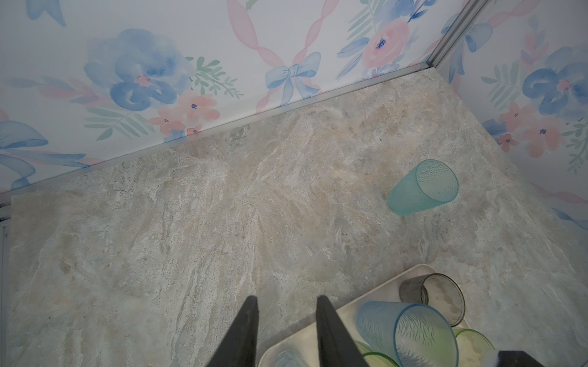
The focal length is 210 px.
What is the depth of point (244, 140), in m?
0.501
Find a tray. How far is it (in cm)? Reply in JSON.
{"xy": [301, 342], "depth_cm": 36.1}
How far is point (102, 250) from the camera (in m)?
0.389
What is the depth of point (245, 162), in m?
0.480
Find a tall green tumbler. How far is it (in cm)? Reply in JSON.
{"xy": [427, 187], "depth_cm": 36.6}
